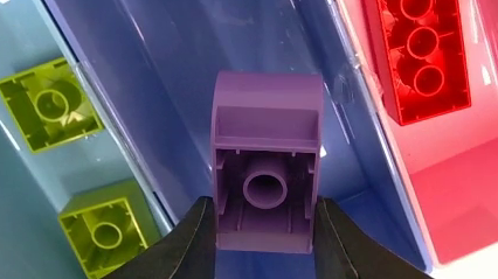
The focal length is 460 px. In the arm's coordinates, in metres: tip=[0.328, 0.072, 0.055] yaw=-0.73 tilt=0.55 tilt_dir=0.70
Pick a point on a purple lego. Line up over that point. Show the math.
Purple lego: at (267, 118)
Where the gripper would land: (265, 211)
Error right in the picture ≈ 0.000 m
Error up in the picture ≈ 0.034 m
Picture right, in the arm's axes = (cos(yaw), sin(yaw)) = (cos(-0.73), sin(-0.73)) = (0.745, -0.667)
Picture up, in the arm's axes = (-sin(yaw), cos(yaw)) = (0.667, 0.745)
Move = error right · picture right + error up · picture up = 0.000 · (0.745, -0.667) + 0.034 · (0.667, 0.745) = (0.023, 0.025) m
New position = tip + move = (0.328, 0.072) + (0.023, 0.025) = (0.351, 0.097) m
Length of the move = √(0.023² + 0.025²) = 0.034 m
Already lined up (within 0.02 m)? 0.034 ≥ 0.02, so no
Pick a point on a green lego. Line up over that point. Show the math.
Green lego: at (53, 114)
Where the gripper would land: (265, 211)
Error right in the picture ≈ -0.080 m
Error up in the picture ≈ 0.022 m
Picture right, in the arm's axes = (cos(yaw), sin(yaw)) = (cos(-0.73), sin(-0.73)) = (0.745, -0.667)
Picture up, in the arm's axes = (-sin(yaw), cos(yaw)) = (0.667, 0.745)
Move = error right · picture right + error up · picture up = -0.080 · (0.745, -0.667) + 0.022 · (0.667, 0.745) = (-0.045, 0.070) m
New position = tip + move = (0.328, 0.072) + (-0.045, 0.070) = (0.283, 0.142) m
Length of the move = √((-0.045)² + 0.070²) = 0.083 m
Already lined up (within 0.02 m)? 0.083 ≥ 0.02, so no
